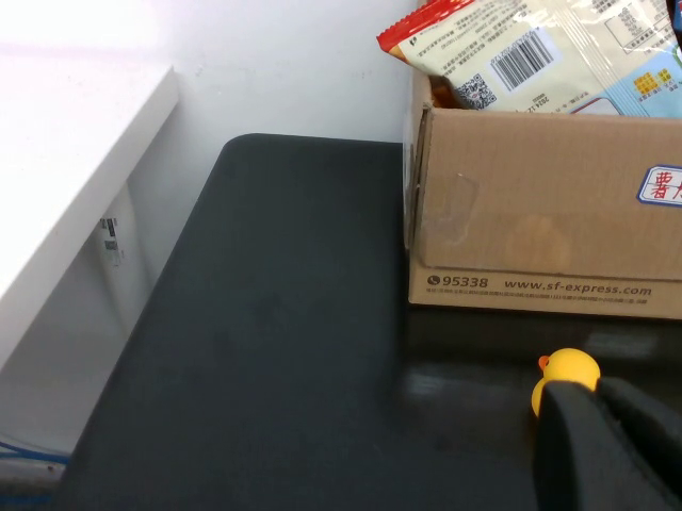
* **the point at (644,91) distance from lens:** 12.6 inches
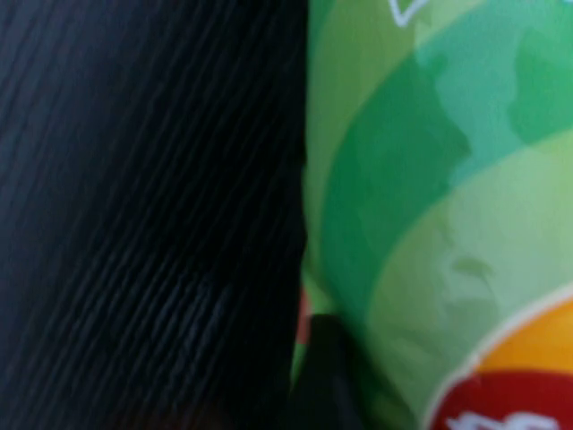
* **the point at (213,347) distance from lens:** 5.3 inches
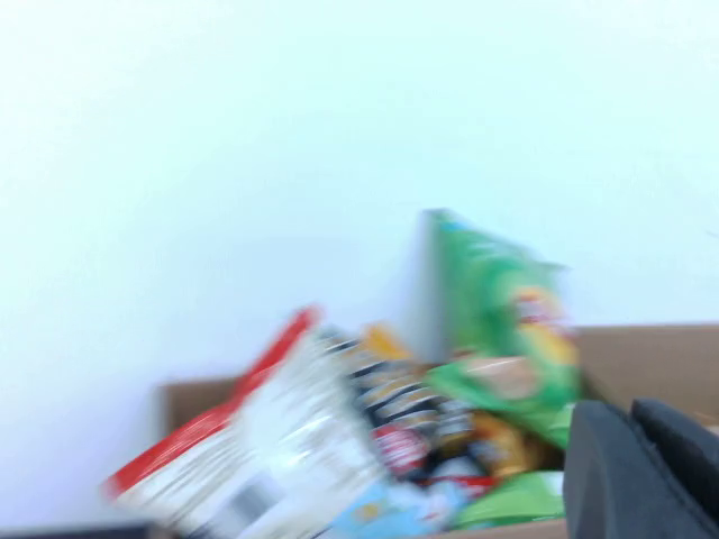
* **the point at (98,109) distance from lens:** 18.0 inches
